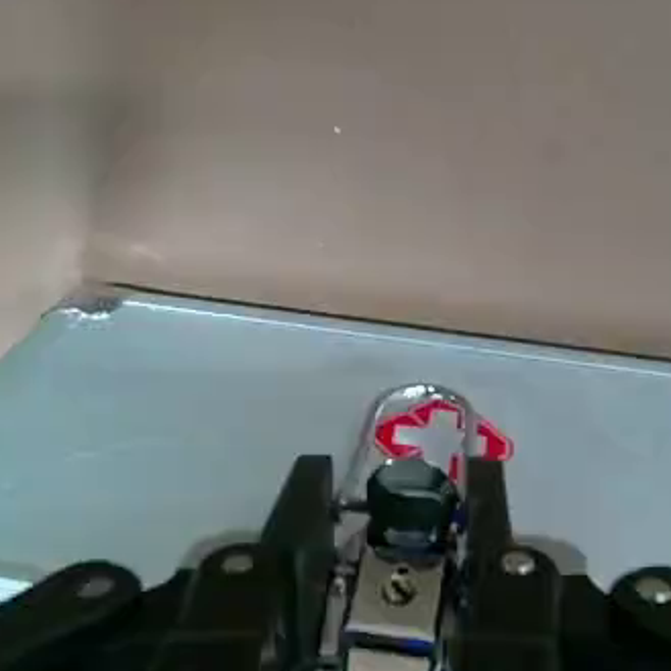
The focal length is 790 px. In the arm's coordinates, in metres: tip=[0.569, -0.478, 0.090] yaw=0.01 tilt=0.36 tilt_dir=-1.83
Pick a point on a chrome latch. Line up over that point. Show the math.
Chrome latch: at (388, 653)
Where the gripper would land: (402, 500)
Gap right in the image ~ 0.003 m
Gap up in the image ~ -0.001 m
Image right, in the arm's axes = (cos(yaw), sin(yaw)) = (cos(0.01), sin(0.01)) = (1.000, 0.010)
Image up, in the arm's axes = (-sin(yaw), cos(yaw)) = (-0.010, 1.000)
Move = gap right * image right + gap up * image up = 0.003 * (1.000, 0.010) + (-0.001) * (-0.010, 1.000) = (0.003, -0.001) m
Target = tip + move = (0.569, -0.478) + (0.003, -0.001) = (0.572, -0.479) m
Distance to move = sqrt(0.003**2 + (-0.001)**2) = 0.003 m
Lined up already (within 0.02 m)? 0.003 < 0.02, so yes
